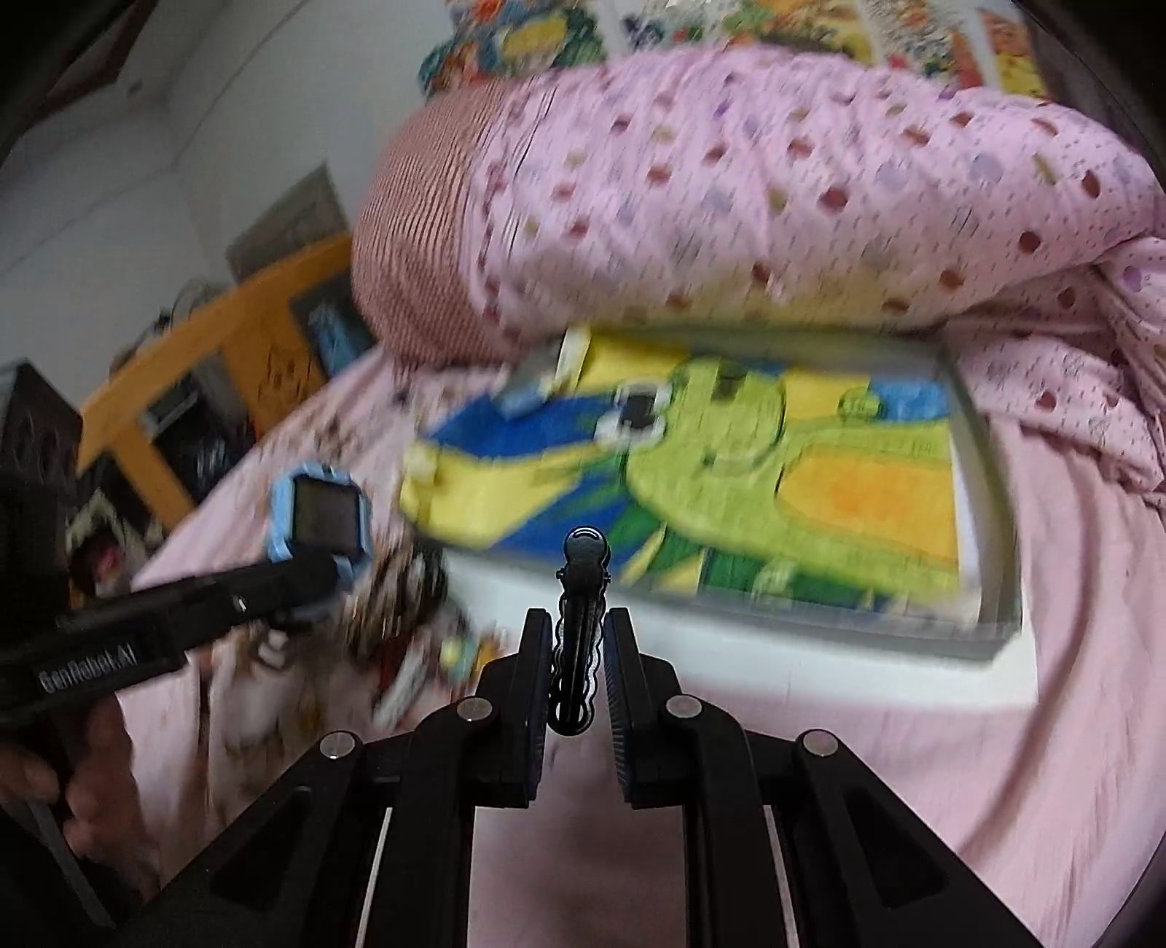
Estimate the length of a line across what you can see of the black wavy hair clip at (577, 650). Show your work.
True span ~ 5.6 cm
Endpoints: (573, 735), (585, 526)
Span in the image = sqrt((585 - 573)**2 + (735 - 526)**2) = 209 px
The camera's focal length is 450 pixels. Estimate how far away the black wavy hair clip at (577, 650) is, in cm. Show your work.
Distance from the camera = focal length * true span / span in the image = 450 * 5.6 / 209 = 12.1 cm
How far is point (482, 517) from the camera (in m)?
0.294
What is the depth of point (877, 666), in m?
0.153
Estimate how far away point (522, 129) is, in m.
0.303
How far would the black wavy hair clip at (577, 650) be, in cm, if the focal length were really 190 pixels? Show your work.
Distance from the camera = focal length * true span / span in the image = 190 * 5.6 / 209 = 5.1 cm
